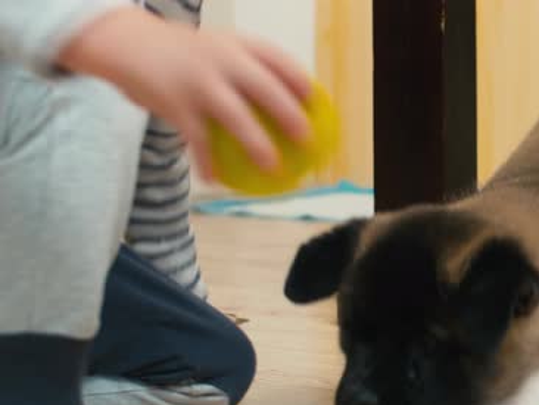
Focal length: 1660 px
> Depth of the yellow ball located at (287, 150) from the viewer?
It's about 81.0 centimeters away.
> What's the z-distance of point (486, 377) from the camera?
It's roughly 106.8 centimeters from the lens.
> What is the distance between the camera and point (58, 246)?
About 89.7 centimeters.
